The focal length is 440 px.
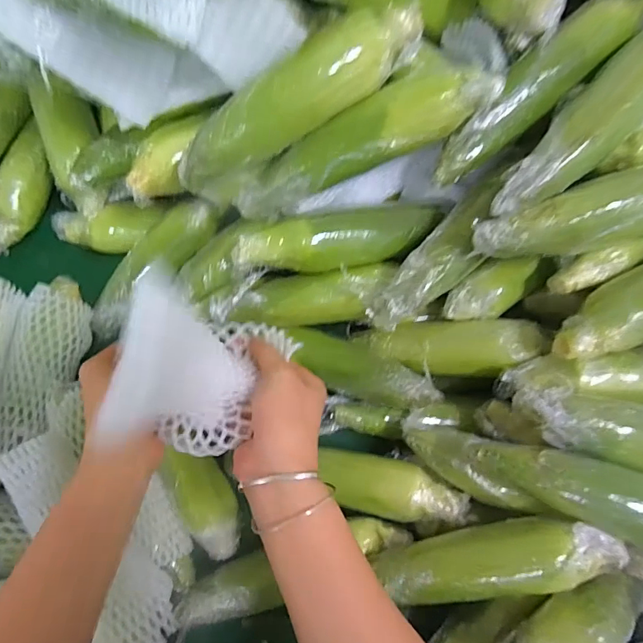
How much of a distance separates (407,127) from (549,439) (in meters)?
0.291

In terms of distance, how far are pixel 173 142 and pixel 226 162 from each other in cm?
8.8

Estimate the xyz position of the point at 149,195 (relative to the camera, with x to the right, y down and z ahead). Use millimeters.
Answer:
(-175, -125, 454)

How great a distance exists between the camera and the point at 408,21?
1.290ft

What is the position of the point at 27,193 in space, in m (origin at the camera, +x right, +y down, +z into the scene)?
(-0.366, -0.156, 0.545)

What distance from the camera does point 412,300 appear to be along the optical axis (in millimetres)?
427

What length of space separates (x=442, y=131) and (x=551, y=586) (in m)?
0.388

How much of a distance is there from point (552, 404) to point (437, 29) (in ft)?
1.158

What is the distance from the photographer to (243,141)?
388mm

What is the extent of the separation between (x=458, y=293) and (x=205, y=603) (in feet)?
1.275

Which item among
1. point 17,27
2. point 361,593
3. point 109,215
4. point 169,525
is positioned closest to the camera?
point 361,593

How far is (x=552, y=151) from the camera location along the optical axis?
0.385 metres

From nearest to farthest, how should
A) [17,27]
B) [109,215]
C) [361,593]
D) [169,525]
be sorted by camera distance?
[361,593], [17,27], [169,525], [109,215]

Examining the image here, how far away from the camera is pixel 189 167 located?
0.401 m

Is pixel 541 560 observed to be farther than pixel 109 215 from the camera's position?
No

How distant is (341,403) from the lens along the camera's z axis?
46.4cm

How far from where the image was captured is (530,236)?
39.6 centimetres

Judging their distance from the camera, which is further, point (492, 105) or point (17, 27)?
point (492, 105)

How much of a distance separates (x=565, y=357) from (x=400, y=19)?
311 mm

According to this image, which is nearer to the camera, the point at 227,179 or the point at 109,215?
the point at 227,179

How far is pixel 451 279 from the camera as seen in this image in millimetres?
438

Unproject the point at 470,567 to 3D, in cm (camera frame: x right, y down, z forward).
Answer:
(12.4, 20.9, 36.1)

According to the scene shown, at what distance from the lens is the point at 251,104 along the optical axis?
37.6cm
